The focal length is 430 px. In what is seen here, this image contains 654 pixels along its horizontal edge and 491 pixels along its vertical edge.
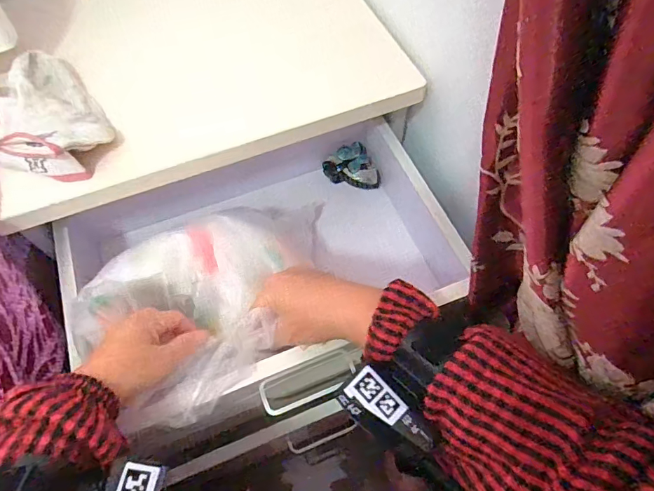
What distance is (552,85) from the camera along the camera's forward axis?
170 millimetres

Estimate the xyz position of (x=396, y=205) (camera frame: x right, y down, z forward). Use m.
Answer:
(0.095, -0.055, 0.592)

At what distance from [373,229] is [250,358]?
0.276 meters

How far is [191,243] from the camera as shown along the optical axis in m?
0.422

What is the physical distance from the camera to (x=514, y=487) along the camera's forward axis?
26.2 centimetres

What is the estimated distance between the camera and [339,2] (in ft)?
1.881

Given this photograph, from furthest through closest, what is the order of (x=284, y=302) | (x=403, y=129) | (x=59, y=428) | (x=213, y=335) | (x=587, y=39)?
(x=403, y=129) → (x=213, y=335) → (x=284, y=302) → (x=59, y=428) → (x=587, y=39)

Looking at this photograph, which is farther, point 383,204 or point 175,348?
point 383,204

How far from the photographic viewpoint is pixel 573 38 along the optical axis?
15.6 cm

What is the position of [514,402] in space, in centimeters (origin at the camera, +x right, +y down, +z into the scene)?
(11.4, 9.6, 26.4)

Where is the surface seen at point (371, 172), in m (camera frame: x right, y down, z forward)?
(0.060, -0.098, 0.581)

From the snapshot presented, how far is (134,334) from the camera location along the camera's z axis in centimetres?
35.5

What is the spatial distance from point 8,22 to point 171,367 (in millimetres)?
434

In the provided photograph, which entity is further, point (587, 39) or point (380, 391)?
point (380, 391)

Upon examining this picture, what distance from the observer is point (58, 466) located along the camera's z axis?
0.258 meters

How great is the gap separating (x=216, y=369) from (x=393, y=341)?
0.491 ft

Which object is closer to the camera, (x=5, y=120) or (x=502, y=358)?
(x=502, y=358)

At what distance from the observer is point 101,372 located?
313 mm

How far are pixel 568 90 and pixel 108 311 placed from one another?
1.319 ft

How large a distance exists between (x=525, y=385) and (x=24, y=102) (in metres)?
0.509

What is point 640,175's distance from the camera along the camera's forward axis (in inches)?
5.65

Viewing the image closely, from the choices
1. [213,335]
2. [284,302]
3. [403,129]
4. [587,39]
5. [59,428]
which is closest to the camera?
[587,39]

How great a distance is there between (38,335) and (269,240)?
0.834ft
